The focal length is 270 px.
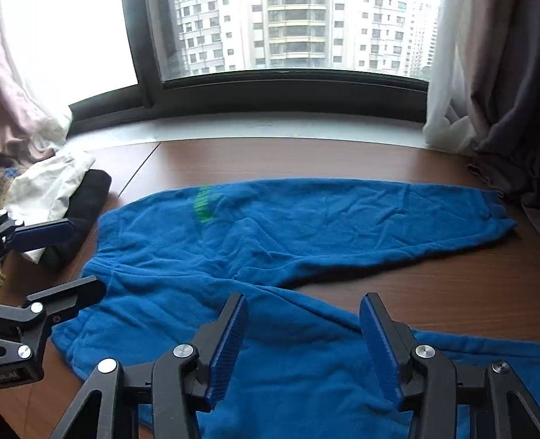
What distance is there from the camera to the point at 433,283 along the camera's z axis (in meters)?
0.274

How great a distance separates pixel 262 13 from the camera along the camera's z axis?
1.520ft

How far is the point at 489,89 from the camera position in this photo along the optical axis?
0.273 m

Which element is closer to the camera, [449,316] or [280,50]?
[449,316]

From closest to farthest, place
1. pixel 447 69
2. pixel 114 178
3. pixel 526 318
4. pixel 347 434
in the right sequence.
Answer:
pixel 347 434 → pixel 526 318 → pixel 447 69 → pixel 114 178

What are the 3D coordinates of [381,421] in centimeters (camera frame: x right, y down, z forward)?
(9.7, 18.8, 18.1)

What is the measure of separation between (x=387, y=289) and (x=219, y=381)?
0.836 ft

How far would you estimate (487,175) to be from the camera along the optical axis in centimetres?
36.7

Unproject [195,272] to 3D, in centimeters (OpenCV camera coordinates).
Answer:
(-8.9, 6.1, 30.4)

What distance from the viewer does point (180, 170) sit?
1.549ft

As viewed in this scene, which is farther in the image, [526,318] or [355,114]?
[355,114]

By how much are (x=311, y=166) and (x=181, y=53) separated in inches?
18.34

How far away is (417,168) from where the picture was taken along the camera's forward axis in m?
0.416

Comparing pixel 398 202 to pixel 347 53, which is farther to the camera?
pixel 347 53

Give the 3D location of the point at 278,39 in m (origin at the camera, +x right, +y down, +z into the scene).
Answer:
(0.007, -0.402, 0.507)

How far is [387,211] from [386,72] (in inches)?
14.56

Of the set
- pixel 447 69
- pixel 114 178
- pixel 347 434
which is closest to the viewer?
pixel 347 434

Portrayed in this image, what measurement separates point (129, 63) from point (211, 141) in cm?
40.4

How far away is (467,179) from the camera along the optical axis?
38.8 centimetres

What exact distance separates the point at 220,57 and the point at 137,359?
62.8cm

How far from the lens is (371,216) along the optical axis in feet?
1.133

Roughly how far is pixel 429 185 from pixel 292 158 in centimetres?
23.5

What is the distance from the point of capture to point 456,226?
1.043 ft
